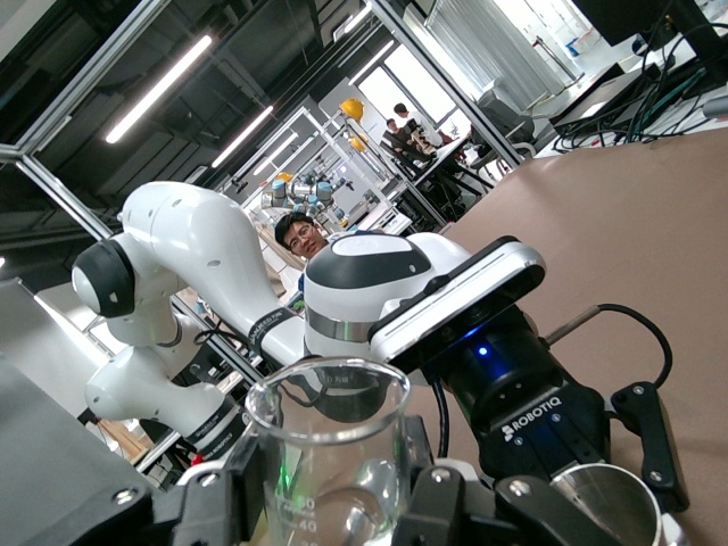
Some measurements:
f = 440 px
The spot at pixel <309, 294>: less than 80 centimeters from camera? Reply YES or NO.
YES.
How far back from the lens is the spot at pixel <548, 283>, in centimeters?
Roughly 68.0 centimeters.
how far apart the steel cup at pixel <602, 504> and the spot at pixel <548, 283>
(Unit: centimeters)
Roughly 52.7 centimeters.
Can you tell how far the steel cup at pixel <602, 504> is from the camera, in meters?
Roughly 0.192 meters.
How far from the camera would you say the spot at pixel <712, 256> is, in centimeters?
Roughly 46.1 centimeters.
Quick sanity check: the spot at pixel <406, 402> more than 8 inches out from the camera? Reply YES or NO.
NO.
